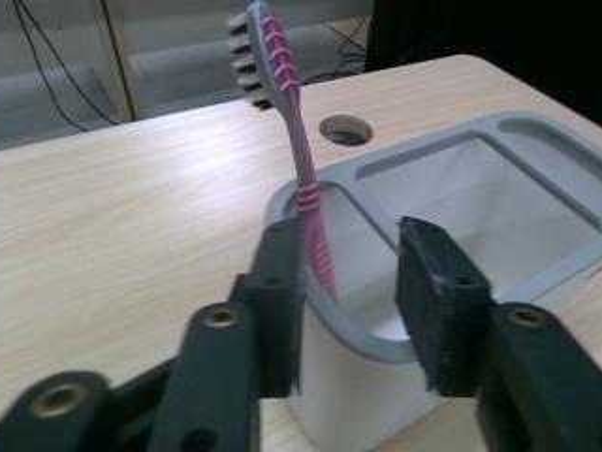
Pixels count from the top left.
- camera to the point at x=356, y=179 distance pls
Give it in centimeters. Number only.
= 14.9
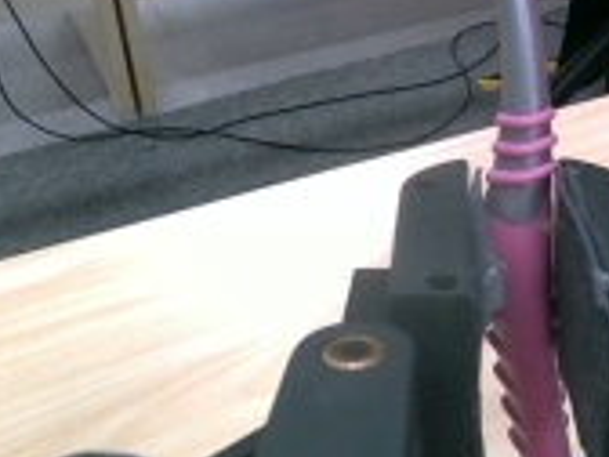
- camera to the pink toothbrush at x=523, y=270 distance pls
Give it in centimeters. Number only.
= 9.5
